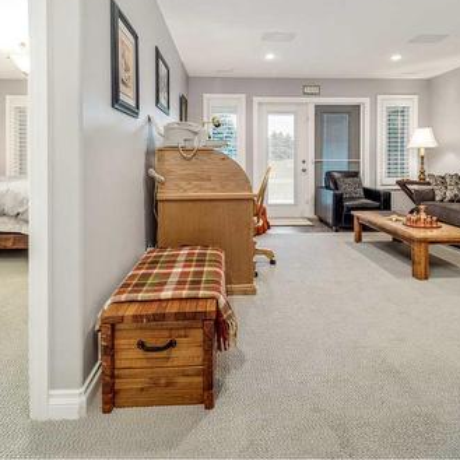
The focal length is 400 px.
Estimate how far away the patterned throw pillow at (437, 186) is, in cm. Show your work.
Opposite edges: (435, 174), (442, 202)
Physical span ≈ 37.0 cm
Apparent span = sqrt((442 - 435)^2 + (202 - 174)^2) = 29 px
Depth = focal length * physical span / apparent span = 400 * 37.0 / 29 = 510.3 cm
